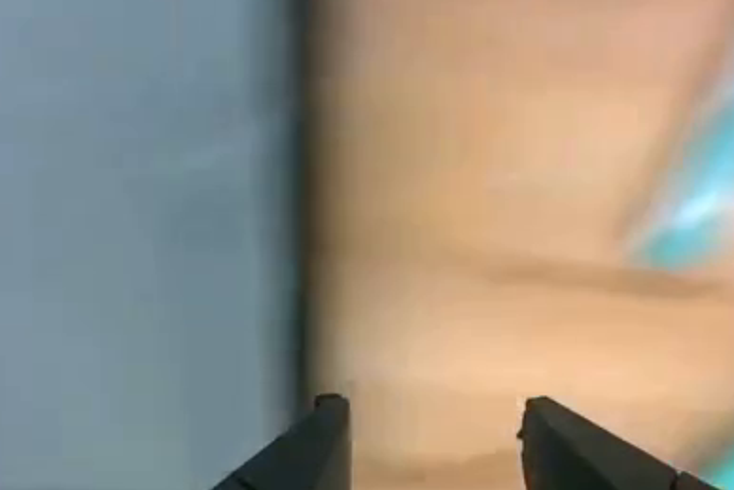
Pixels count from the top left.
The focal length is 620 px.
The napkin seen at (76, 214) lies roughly five inches from the fingertips.
